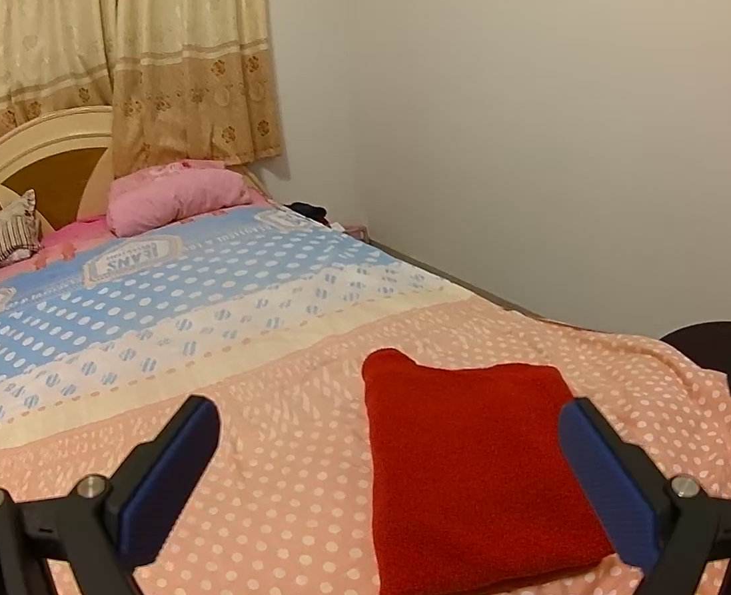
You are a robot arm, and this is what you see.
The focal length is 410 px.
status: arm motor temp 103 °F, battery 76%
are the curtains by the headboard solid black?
no, they're cream and tan with a flower pattern along the lower part.
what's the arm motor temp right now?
the arm motor temp is 103 °F.
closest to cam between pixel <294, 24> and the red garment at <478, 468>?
red garment at <478, 468>
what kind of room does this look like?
it looks like a bedroom with plain pale walls.
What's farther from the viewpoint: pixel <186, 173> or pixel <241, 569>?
pixel <186, 173>
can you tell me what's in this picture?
a gripper is reaching over a bed with a patterned cover, with a folded red cloth in front and a pink pillow near the headboard.
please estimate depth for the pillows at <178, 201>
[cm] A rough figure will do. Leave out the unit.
135
